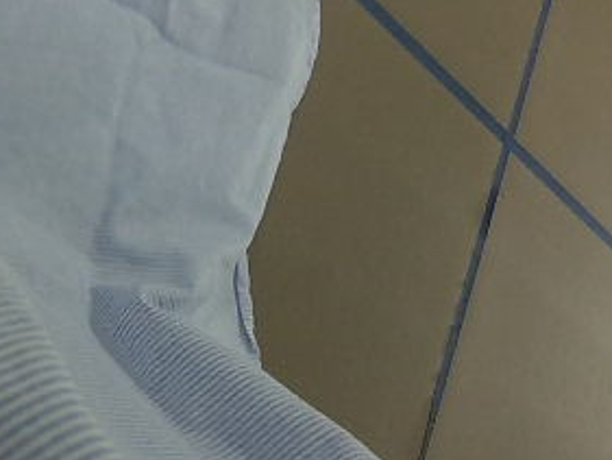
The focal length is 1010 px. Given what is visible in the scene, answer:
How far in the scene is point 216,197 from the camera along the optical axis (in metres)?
0.483

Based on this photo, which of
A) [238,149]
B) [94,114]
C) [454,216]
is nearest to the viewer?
[94,114]

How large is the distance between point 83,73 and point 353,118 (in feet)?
0.720

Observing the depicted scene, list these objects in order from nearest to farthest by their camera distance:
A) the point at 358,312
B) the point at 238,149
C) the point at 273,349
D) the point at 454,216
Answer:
the point at 238,149
the point at 273,349
the point at 358,312
the point at 454,216

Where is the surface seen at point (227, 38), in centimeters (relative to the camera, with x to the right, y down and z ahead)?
(-3.8, -9.4, 49.1)

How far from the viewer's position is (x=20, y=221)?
0.399m

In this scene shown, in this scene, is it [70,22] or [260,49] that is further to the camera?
[260,49]

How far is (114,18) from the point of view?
0.434 metres

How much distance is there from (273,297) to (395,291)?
4.47 inches

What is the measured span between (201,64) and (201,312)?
11.8cm

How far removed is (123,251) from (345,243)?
0.639 feet

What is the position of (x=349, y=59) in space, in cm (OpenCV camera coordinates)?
(2.5, -10.0, 59.6)

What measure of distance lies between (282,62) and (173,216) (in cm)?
11.3

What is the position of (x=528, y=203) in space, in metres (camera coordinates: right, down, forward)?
(0.160, -0.020, 0.763)

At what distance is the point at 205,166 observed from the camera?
47.7 centimetres

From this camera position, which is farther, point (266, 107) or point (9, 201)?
point (266, 107)

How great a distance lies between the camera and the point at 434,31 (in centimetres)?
66.1

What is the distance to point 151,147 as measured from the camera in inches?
17.69

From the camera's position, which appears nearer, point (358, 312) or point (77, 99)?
point (77, 99)

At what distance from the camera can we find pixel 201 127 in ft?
1.557

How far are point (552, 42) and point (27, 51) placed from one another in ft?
1.602

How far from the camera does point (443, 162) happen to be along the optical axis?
2.220 ft

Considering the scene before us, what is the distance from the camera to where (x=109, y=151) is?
1.417 feet
